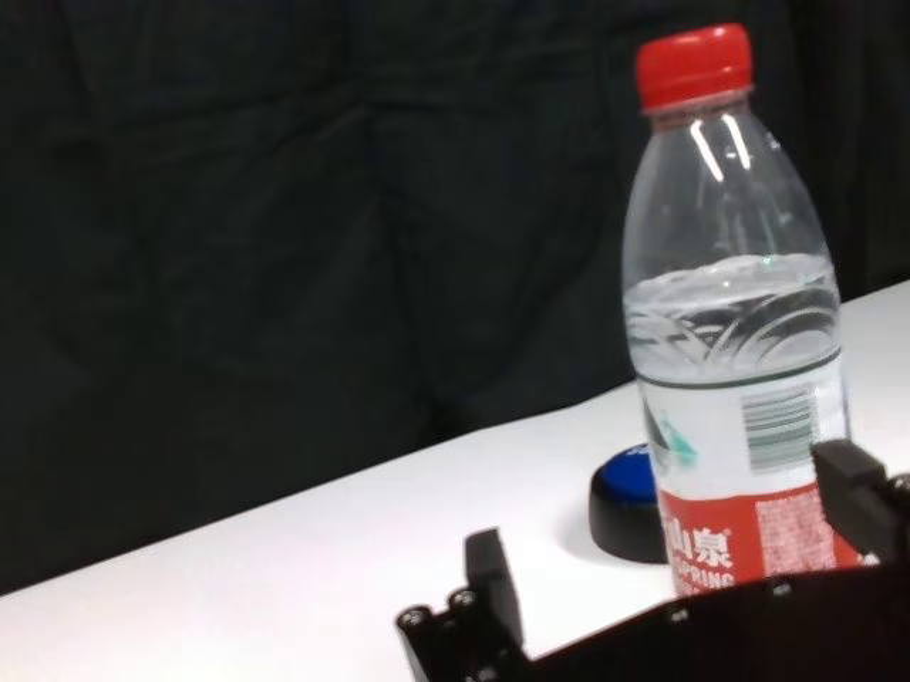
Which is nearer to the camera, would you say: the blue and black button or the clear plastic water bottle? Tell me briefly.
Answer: The clear plastic water bottle.
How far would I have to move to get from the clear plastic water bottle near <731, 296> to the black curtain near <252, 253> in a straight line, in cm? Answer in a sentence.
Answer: That's roughly 38.1 cm.
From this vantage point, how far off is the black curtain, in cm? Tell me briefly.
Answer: About 55.5 cm.
